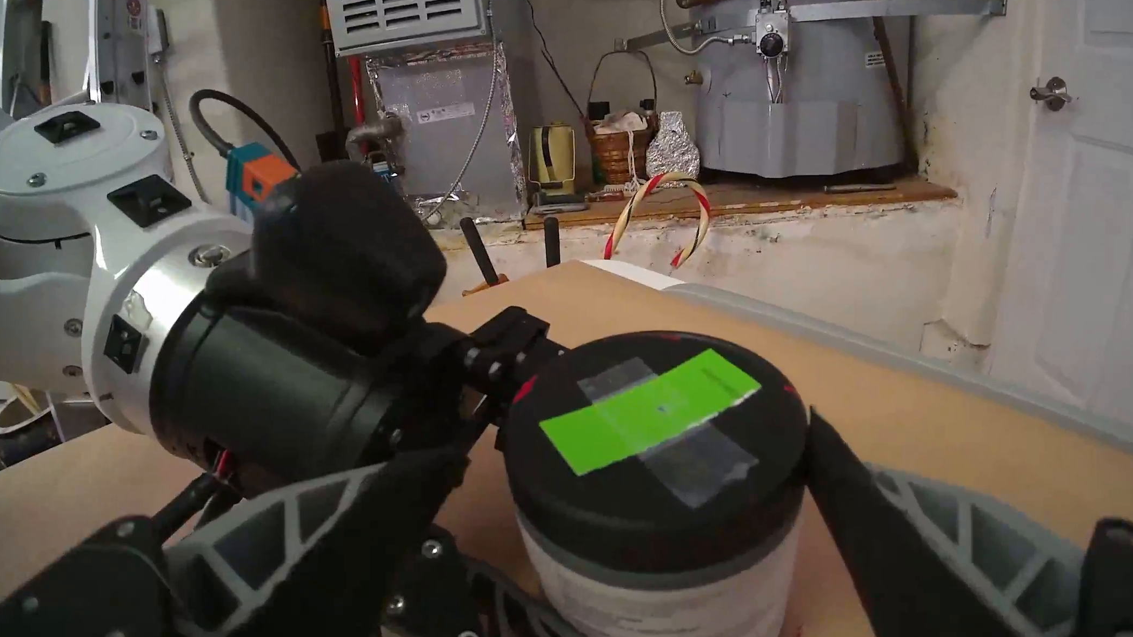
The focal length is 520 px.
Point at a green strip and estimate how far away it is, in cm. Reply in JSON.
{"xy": [597, 435], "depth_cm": 11.7}
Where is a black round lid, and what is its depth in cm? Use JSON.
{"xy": [698, 498], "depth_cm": 10.1}
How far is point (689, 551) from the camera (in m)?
0.098
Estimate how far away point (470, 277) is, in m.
1.264
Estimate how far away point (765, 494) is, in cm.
10.0
